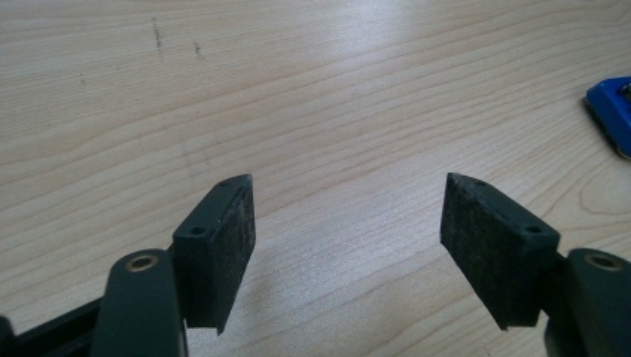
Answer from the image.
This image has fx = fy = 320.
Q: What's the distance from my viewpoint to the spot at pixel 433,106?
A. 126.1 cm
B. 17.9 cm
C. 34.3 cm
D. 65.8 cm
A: B. 17.9 cm
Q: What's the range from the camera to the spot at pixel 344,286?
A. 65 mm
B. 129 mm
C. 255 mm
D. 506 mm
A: B. 129 mm
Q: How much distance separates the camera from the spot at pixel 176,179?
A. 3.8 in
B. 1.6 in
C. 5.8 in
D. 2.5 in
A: C. 5.8 in
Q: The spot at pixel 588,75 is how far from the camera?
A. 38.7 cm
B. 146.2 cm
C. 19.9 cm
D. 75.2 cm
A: C. 19.9 cm
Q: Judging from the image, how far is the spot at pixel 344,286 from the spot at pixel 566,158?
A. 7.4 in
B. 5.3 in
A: B. 5.3 in
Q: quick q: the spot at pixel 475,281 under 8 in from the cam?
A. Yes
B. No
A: A. Yes
